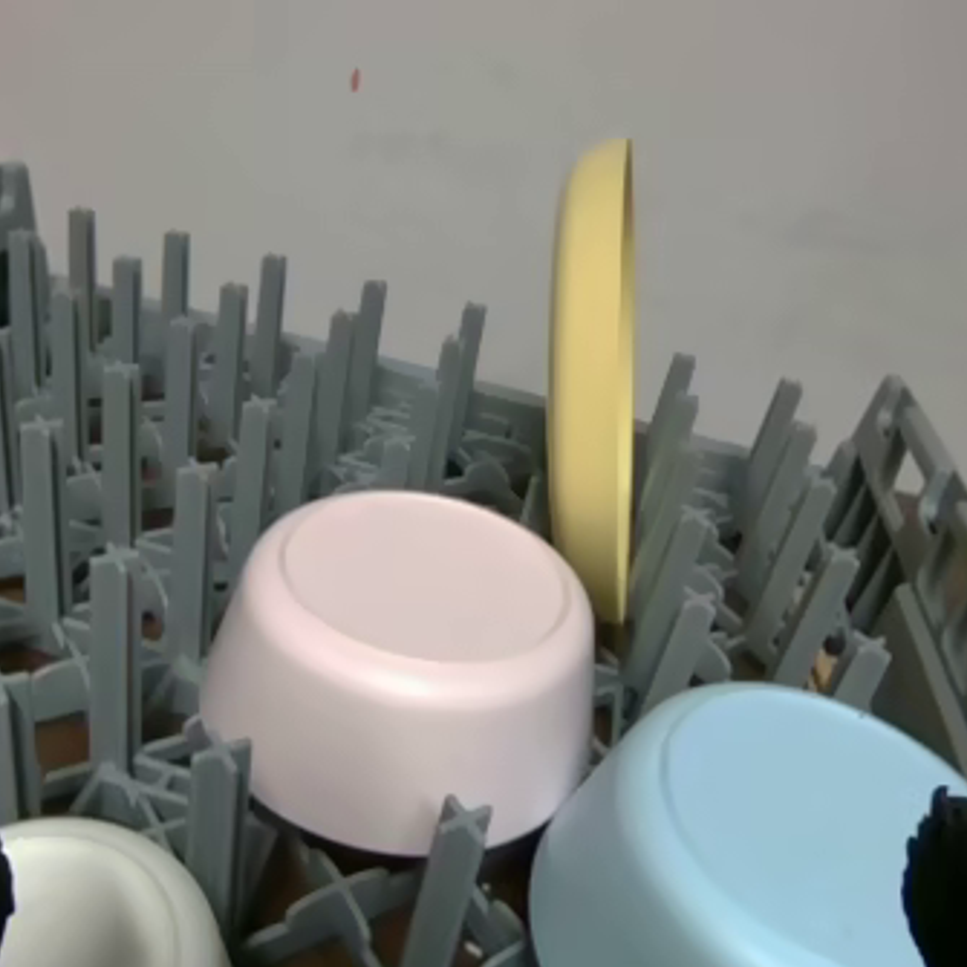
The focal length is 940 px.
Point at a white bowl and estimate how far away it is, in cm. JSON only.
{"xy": [396, 665], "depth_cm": 22.8}
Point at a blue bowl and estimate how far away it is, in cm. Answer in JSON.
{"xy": [743, 850], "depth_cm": 19.4}
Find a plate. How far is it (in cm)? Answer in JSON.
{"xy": [590, 347], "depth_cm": 28.2}
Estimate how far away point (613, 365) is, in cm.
28.1
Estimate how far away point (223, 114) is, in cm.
58.1
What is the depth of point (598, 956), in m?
0.198
